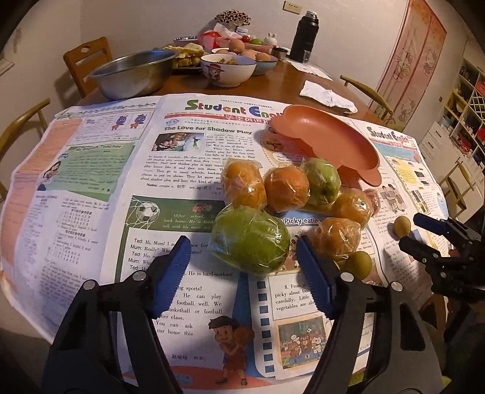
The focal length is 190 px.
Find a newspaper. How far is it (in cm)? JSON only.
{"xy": [91, 181], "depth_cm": 15.3}
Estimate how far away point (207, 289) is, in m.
0.119
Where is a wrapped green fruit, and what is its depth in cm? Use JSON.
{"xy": [250, 239], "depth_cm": 11.0}
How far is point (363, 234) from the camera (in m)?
0.166
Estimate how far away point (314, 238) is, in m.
0.140
